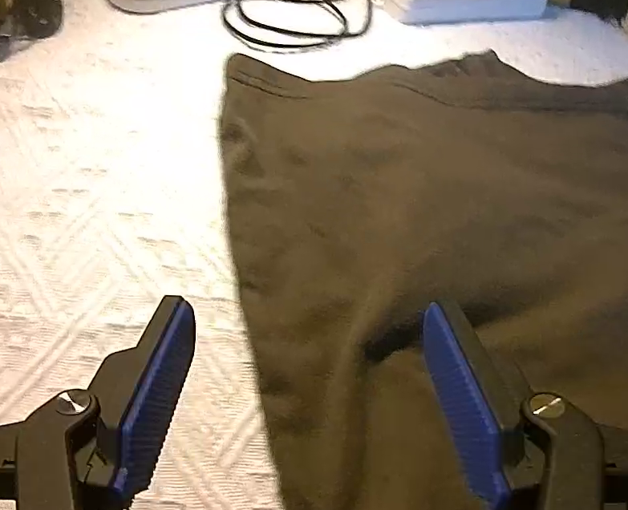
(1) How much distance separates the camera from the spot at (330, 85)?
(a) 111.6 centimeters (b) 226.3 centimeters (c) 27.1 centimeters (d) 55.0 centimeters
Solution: (c)
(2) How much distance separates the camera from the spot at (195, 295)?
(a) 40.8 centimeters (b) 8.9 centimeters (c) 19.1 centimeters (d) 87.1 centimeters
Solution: (c)
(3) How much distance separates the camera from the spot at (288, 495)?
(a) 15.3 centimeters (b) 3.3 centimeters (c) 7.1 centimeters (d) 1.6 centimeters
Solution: (a)
